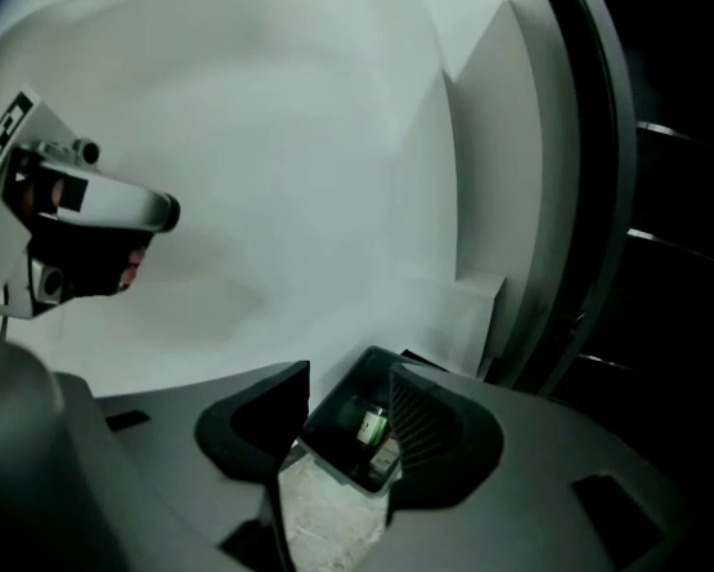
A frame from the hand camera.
camera depth of the surface at [439, 285] (centimeters): 47.3
camera-to-surface at [335, 247] distance (centimeters): 37.7
the surface at [461, 262] camera depth (centimeters): 48.1
measured depth of the surface at [290, 159] (centimeters): 26.7
lens-to-surface at [286, 229] distance (centimeters): 30.2
